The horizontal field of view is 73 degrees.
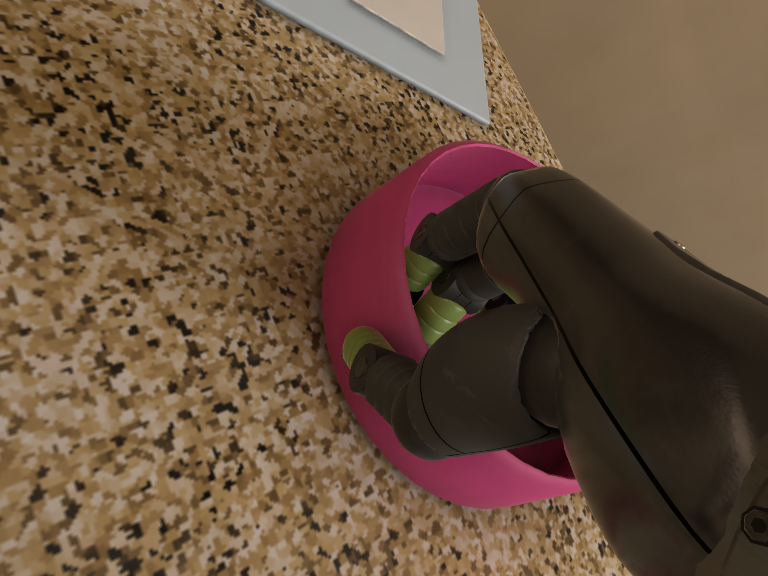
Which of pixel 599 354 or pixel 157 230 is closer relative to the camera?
pixel 599 354

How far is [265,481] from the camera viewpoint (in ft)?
0.598

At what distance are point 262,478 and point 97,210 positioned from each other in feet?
0.367

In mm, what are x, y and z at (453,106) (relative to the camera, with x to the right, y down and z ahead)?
(45, -116, 330)

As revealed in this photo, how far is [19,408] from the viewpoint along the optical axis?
0.494ft

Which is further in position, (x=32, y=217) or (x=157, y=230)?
(x=157, y=230)

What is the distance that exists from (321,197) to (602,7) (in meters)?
0.910

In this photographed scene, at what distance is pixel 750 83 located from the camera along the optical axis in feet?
2.576

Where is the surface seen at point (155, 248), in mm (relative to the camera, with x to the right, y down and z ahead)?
(-84, -15, 190)

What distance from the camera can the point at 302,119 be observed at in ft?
0.837

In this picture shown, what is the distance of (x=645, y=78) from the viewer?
35.00 inches

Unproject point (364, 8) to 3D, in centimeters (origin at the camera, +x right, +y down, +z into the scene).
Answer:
(-1.2, -16.7, 30.7)

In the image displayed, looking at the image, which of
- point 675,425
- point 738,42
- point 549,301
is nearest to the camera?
point 675,425

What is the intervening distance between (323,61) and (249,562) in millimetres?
240

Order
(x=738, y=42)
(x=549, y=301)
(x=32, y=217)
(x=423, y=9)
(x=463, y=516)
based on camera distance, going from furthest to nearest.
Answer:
(x=738, y=42) > (x=423, y=9) > (x=463, y=516) > (x=32, y=217) > (x=549, y=301)

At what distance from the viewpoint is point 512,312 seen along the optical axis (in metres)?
0.103

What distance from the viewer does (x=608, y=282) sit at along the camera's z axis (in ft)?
0.293

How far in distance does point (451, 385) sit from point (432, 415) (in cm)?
1.2

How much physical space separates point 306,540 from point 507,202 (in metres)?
0.137

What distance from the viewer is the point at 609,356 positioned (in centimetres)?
8.0

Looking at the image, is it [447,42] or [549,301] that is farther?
[447,42]

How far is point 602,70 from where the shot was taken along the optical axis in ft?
3.076

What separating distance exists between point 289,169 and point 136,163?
0.066 meters
